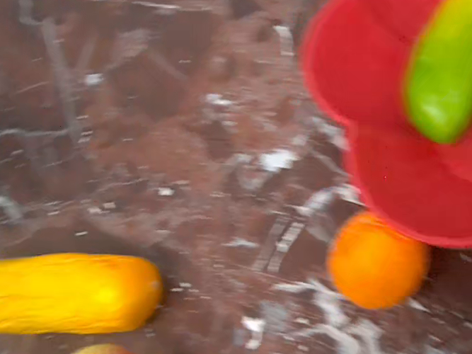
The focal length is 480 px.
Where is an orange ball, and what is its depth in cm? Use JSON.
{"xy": [376, 259], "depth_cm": 22.3}
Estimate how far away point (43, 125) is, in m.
0.376
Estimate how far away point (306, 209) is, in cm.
29.1
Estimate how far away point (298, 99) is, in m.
0.321
